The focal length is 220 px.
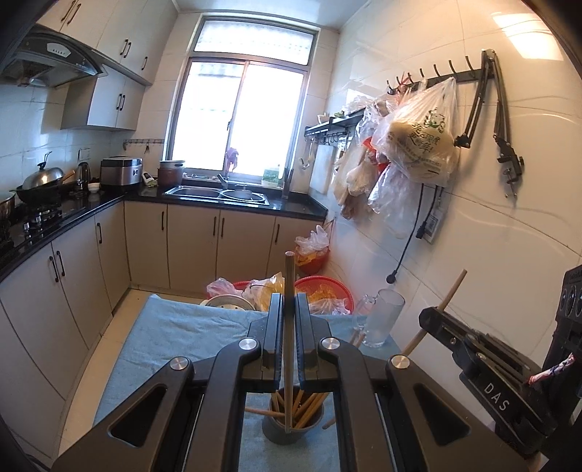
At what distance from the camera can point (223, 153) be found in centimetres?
183.5

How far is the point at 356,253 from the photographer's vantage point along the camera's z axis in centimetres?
107.8

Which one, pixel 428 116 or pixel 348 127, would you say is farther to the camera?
pixel 348 127

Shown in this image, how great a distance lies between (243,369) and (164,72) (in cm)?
226.8

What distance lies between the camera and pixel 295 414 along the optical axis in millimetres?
276

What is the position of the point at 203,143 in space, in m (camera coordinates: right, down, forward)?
(-0.777, -0.886, 1.773)

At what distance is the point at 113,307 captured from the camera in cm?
114.9

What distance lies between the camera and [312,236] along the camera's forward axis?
132.9 cm

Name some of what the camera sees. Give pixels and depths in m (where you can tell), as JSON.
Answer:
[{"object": "grey utensil cup", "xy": [294, 433]}, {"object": "thin wooden chopstick", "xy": [289, 276], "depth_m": 0.113}]

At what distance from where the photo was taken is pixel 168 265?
4.783 ft

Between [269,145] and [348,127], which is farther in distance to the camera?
[269,145]

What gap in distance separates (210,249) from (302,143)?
1161 mm

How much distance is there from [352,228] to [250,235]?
676 mm

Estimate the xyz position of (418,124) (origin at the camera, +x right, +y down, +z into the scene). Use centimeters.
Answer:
(33.9, -31.1, 45.8)

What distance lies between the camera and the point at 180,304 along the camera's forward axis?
1.787ft

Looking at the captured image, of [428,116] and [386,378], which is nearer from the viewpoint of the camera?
[386,378]

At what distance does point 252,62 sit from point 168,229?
1632mm

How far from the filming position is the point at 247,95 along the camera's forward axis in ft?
5.445
